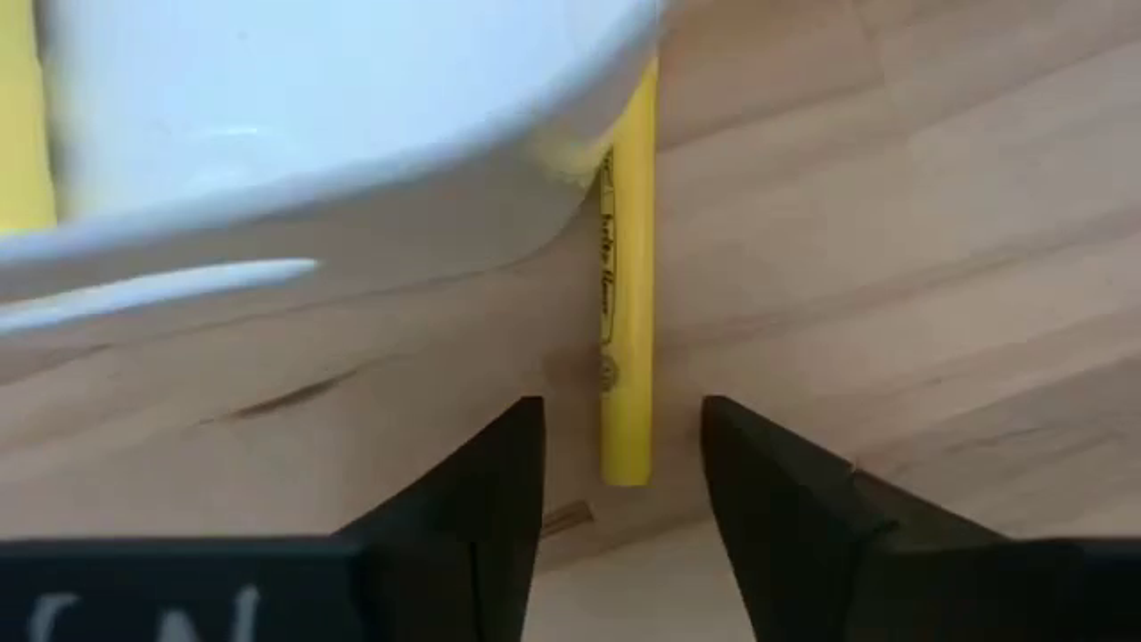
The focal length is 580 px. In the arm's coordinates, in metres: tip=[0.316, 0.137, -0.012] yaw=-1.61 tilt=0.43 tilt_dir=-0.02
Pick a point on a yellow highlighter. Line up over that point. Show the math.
Yellow highlighter: pixel (623, 339)
Going straight down, the gripper lands at: (628, 426)
Error right in the picture: about -0.002 m
Error up in the picture: about 0.016 m
Picture right, in the arm's axes = (cos(yaw), sin(yaw)) = (cos(-1.61), sin(-1.61)) = (-0.039, -0.999)
Picture up, in the arm's axes = (-sin(yaw), cos(yaw)) = (0.999, -0.039)
Move = error right * picture right + error up * picture up = -0.002 * (-0.039, -0.999) + 0.016 * (0.999, -0.039) = (0.016, 0.001) m
Goal = tip + move = (0.316, 0.137) + (0.016, 0.001) = (0.332, 0.138) m
Length of the move = sqrt(0.016^2 + 0.001^2) = 0.016 m
Lined up before moving (within 0.02 m)? 0.016 < 0.02, so yes
